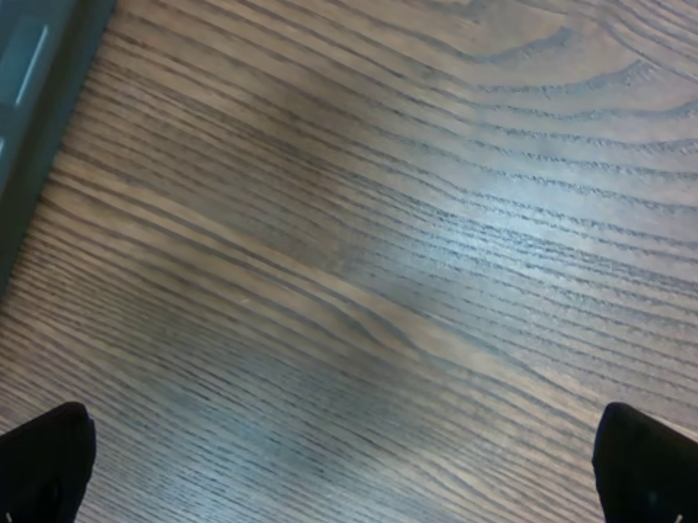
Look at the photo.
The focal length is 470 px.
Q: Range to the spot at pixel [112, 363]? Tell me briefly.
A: About 19.3 centimetres from the camera.
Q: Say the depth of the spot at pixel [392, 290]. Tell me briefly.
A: Roughly 18.7 centimetres.
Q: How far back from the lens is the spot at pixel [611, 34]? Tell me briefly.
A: Somewhere near 17.7 centimetres.
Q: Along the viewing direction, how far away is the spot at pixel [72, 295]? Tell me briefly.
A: It's about 19.0 centimetres away.
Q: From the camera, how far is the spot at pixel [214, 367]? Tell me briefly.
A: Around 19.2 centimetres.
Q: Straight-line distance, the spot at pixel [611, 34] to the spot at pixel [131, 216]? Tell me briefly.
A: Looks like 19.6 centimetres.
